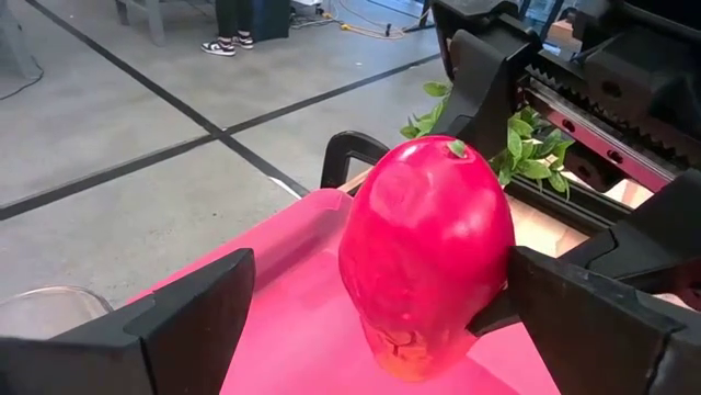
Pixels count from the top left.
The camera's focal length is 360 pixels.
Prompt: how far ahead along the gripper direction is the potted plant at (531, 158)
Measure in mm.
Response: 212 millimeters

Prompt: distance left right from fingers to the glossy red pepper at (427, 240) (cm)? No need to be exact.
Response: Right: 1 centimeter

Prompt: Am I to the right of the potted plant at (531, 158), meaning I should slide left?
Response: Nope

